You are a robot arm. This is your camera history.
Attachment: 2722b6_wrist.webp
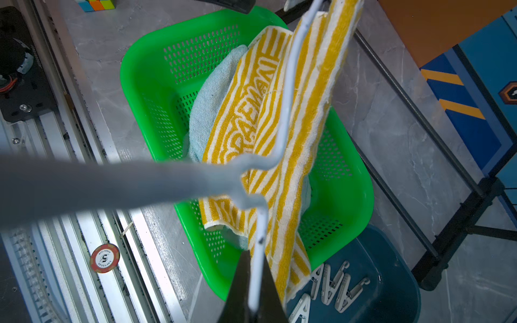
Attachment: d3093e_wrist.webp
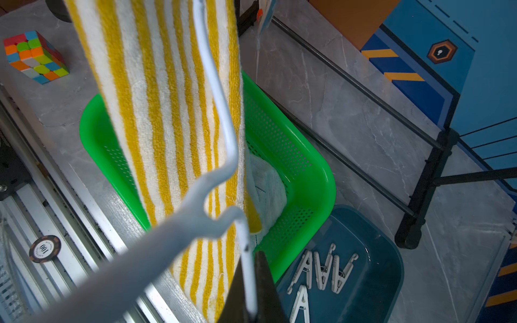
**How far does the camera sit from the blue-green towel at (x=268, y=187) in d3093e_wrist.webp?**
Roughly 353 millimeters from the viewpoint.

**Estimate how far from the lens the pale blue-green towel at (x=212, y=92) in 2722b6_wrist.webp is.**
About 304 millimeters.

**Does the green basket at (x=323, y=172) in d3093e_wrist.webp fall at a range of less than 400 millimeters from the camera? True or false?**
True

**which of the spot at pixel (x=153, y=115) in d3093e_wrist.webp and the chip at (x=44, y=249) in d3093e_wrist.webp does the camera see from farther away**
The more distant is the chip at (x=44, y=249) in d3093e_wrist.webp.

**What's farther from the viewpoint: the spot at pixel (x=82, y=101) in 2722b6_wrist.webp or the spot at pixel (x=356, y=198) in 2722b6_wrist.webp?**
The spot at pixel (x=82, y=101) in 2722b6_wrist.webp sits farther back.

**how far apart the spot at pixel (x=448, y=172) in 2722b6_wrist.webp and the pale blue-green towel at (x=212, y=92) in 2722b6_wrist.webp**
Estimated: 553 millimeters.

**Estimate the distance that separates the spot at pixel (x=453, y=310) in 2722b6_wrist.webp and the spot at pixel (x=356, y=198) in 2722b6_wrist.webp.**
Approximately 346 millimeters.

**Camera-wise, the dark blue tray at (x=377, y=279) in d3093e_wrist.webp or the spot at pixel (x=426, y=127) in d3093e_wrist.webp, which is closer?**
The dark blue tray at (x=377, y=279) in d3093e_wrist.webp is closest.

